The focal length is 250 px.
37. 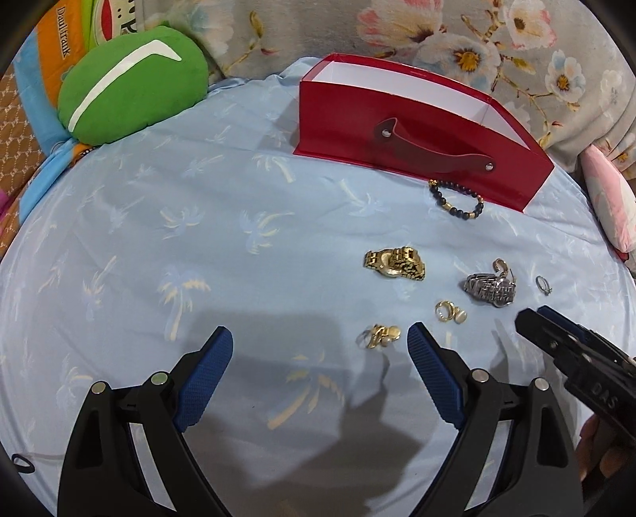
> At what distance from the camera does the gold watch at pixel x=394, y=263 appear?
166 mm.
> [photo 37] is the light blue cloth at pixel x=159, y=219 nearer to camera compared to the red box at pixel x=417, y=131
Yes.
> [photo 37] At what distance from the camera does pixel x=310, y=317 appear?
144 mm.
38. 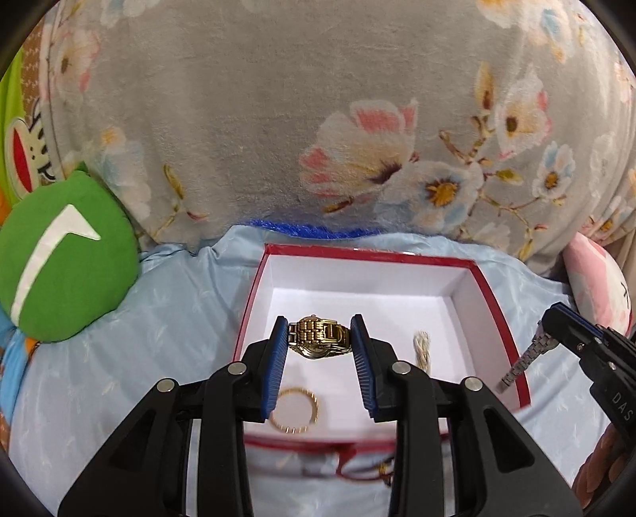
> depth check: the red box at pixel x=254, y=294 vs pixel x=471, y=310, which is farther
Pixel x=471, y=310.
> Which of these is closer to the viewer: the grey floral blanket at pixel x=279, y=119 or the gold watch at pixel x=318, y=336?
The gold watch.
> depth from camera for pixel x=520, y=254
474 mm.
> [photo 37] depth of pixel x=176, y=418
53 mm.
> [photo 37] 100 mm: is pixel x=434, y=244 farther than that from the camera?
Yes.
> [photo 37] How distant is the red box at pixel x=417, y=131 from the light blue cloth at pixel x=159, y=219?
267 mm.
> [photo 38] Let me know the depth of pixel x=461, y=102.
269 mm.
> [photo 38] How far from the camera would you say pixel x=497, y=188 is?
381 mm.
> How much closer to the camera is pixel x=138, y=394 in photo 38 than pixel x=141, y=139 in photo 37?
79 mm.
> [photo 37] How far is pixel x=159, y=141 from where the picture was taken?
286 mm.
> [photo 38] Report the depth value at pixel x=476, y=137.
307 mm.
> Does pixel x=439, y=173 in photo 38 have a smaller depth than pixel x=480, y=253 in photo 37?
No.
